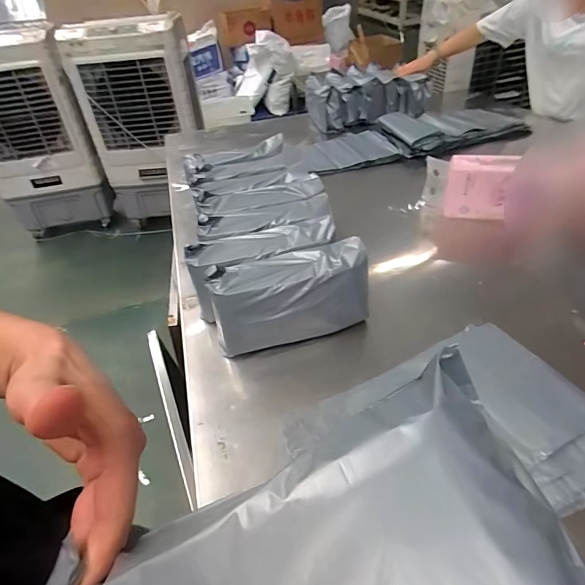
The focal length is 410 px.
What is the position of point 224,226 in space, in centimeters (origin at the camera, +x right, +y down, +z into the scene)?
(-13.3, -12.8, 80.5)

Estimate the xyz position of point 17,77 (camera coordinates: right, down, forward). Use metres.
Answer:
(-1.398, -1.091, 2.101)

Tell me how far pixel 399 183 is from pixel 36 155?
2107mm

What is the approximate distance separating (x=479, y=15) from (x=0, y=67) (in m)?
2.364

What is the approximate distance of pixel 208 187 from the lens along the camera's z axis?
94.4 centimetres

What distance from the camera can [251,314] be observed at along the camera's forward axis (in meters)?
0.686

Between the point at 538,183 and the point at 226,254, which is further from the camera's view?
the point at 538,183

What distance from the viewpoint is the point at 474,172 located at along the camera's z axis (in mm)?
997

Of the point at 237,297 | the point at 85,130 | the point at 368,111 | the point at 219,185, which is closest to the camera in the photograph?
the point at 237,297

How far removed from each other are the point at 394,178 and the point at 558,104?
815mm

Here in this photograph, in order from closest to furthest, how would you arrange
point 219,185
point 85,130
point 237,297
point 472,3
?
point 237,297 < point 219,185 < point 472,3 < point 85,130

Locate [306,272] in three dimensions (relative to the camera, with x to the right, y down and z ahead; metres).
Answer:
(0.022, -0.033, 0.686)

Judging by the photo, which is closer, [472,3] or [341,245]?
[341,245]

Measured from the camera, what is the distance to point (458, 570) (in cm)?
17.0

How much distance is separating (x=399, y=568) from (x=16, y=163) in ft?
9.204

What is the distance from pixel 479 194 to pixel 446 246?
151 mm

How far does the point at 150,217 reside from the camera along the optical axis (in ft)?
8.698

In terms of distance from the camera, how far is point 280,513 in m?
0.189

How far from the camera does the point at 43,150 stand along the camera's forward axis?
235.2 cm

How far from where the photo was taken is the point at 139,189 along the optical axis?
2517 mm

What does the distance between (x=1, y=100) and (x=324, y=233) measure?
2272 mm

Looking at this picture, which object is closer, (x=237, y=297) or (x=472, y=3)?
(x=237, y=297)

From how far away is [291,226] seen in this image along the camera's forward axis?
31.31 inches
